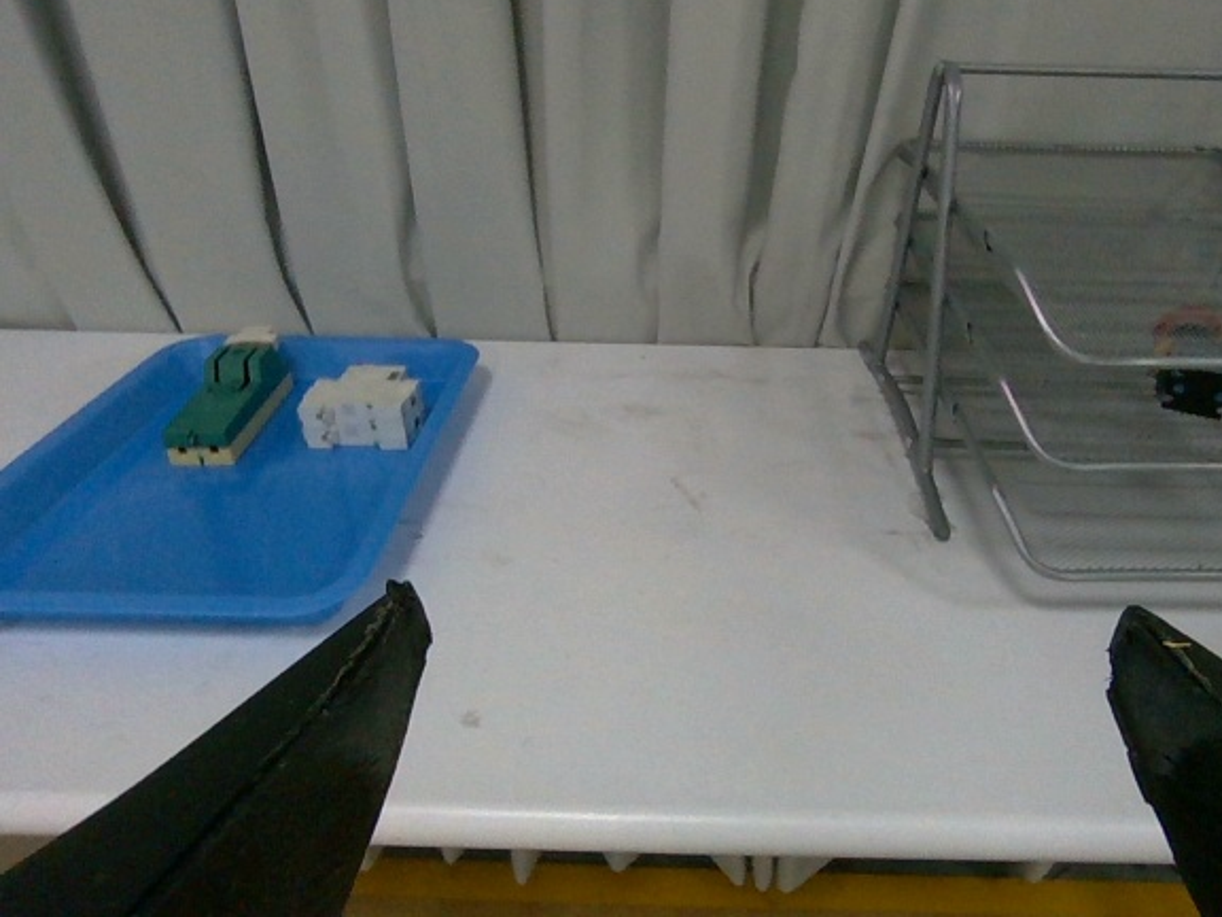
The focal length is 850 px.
Q: Depth of the green-topped cream block located at x=225, y=402 from the viewer?
A: 24 inches
Q: Jaw opening for the green-topped cream block located at x=225, y=402?
A: 2 inches
Q: Judging by the image, how wide do you think the white blocky component located at x=363, y=410 is?
A: 3 inches
Q: Guess the length of the green-topped cream block located at x=225, y=402.
A: 4 inches
Q: Please give distance of the white blocky component located at x=363, y=410 from the flat blue tray located at x=128, y=514.
A: 6 inches
